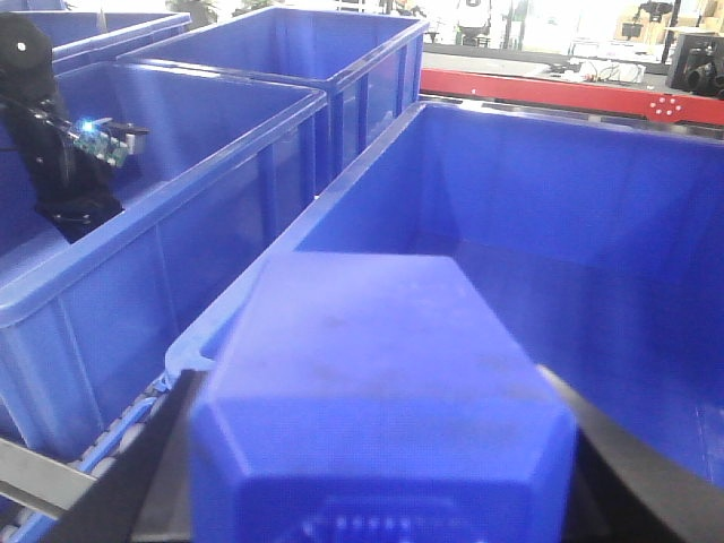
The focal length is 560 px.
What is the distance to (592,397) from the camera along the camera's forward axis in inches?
19.04

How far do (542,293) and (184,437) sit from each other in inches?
22.35

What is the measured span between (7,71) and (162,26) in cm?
46.1

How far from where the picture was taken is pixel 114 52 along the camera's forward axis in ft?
2.69

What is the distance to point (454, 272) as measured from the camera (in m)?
0.11

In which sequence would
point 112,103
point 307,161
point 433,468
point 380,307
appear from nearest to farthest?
point 433,468 → point 380,307 → point 307,161 → point 112,103

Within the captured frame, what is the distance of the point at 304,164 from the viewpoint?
669 millimetres

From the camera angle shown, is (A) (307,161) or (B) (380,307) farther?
(A) (307,161)

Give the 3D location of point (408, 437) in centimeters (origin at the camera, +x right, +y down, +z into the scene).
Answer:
(0.5, 2.2, 6.5)

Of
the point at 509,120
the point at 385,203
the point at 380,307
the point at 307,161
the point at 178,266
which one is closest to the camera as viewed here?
the point at 380,307

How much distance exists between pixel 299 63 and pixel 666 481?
1204 mm

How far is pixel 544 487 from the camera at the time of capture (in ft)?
0.21

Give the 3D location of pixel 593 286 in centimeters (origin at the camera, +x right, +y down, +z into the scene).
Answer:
(25.6, 4.0, 61.7)

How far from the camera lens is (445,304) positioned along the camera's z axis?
94 mm

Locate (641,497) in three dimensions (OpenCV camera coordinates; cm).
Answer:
(3.5, 3.1, 6.9)

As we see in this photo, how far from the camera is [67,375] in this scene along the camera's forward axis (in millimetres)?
403

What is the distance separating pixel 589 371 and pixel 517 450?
0.49 m

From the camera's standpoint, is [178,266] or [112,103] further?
[112,103]

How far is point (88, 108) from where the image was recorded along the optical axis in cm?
76.5

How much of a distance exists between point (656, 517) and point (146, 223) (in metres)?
0.41

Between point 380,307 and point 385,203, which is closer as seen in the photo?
point 380,307

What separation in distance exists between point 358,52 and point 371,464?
45.58 inches

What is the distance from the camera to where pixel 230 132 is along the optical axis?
2.514 ft
